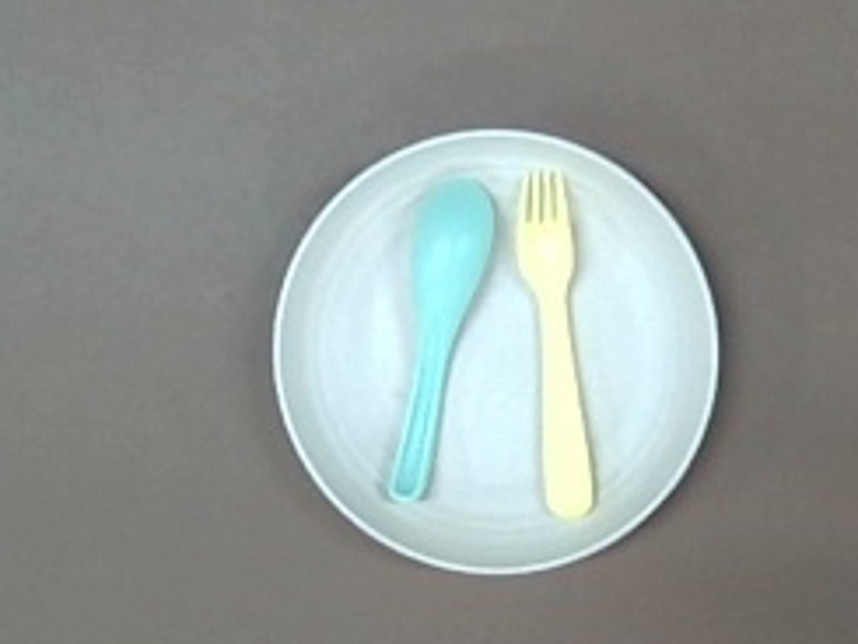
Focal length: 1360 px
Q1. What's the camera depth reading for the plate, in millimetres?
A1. 629

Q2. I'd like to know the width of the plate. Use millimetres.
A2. 202

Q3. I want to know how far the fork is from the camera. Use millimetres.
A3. 622

